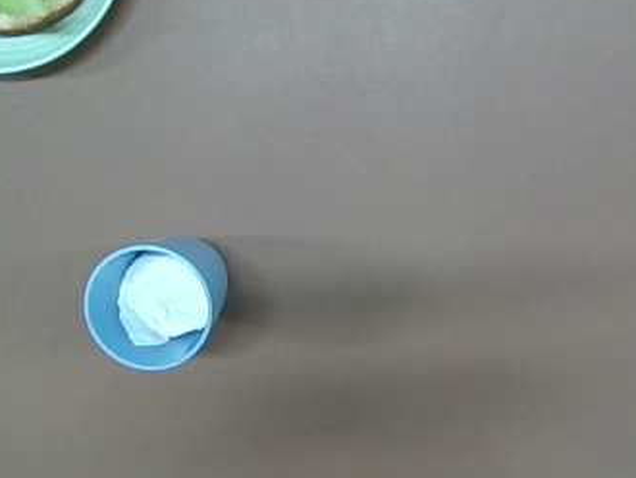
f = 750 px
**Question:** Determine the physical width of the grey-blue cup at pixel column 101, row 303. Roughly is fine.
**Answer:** about 9 cm

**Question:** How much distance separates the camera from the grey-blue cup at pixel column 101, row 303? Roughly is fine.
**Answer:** about 47 cm

